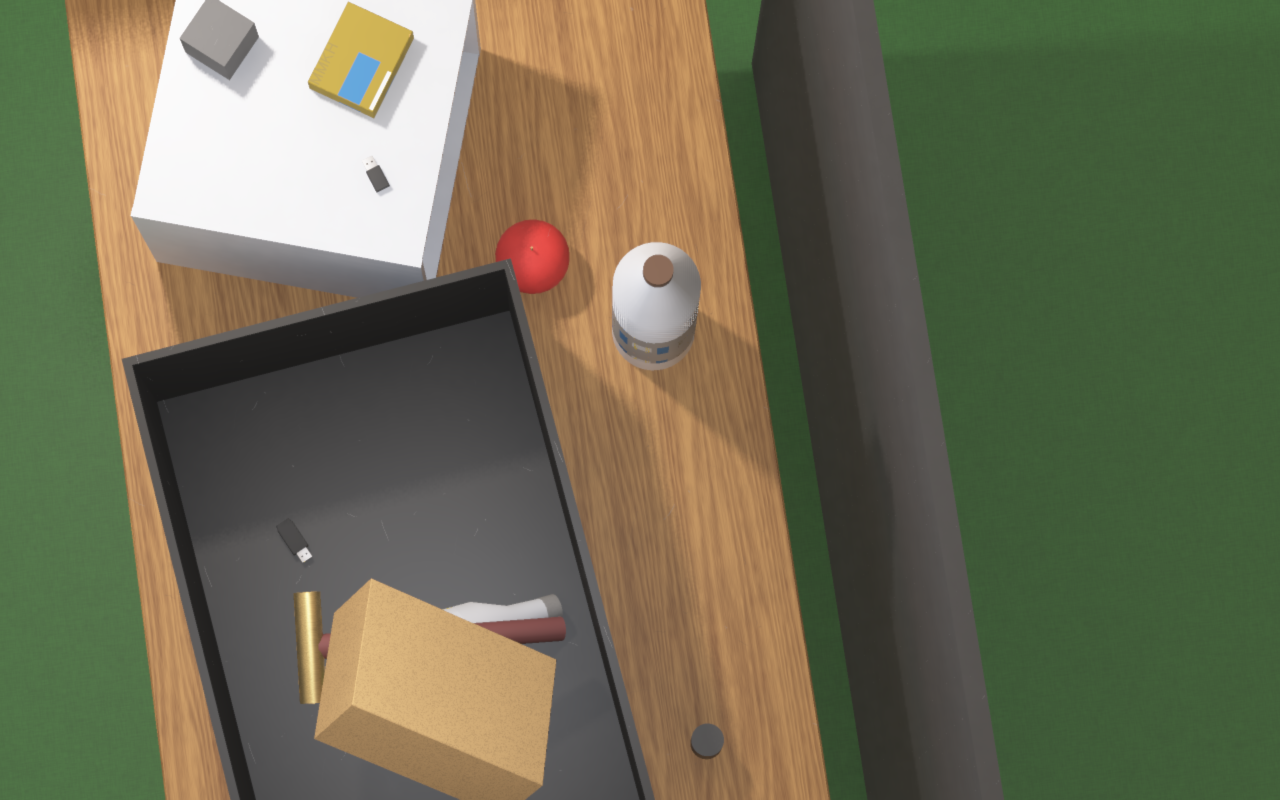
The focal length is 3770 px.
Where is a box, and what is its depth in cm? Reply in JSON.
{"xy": [435, 697], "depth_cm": 364.4}
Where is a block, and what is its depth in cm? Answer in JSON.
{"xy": [219, 37], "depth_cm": 374.7}
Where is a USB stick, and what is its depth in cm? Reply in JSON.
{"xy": [294, 539], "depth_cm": 392.9}
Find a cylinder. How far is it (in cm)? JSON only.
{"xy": [707, 741], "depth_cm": 386.8}
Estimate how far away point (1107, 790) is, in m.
4.78
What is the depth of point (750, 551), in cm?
394.5
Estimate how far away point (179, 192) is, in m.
3.77
